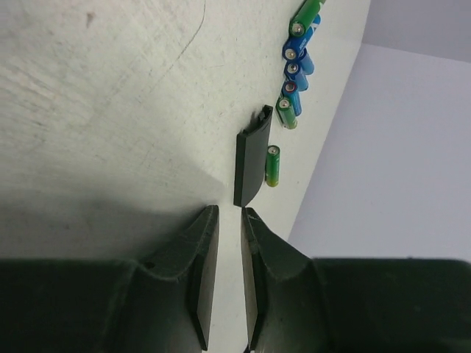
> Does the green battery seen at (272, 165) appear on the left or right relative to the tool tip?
Right
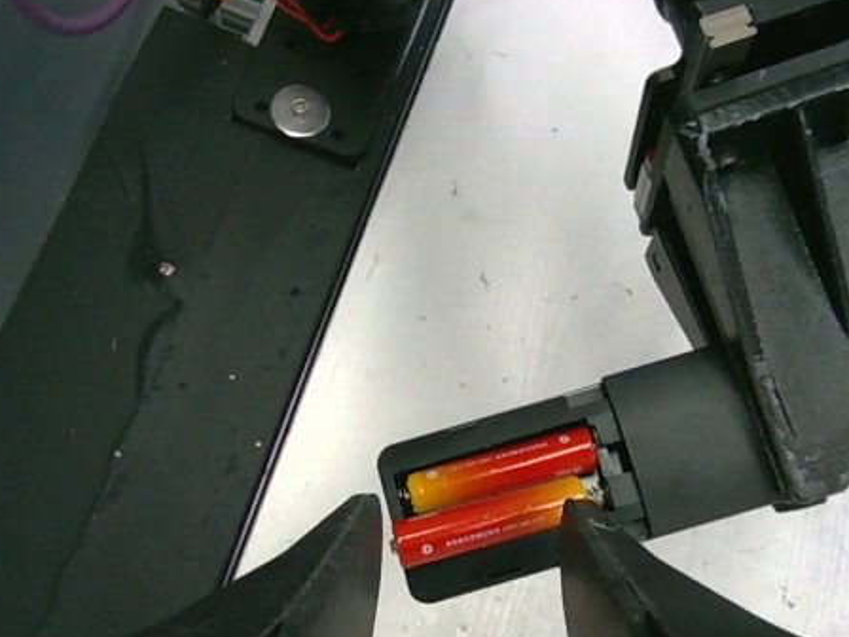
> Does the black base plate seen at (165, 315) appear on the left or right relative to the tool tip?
Left
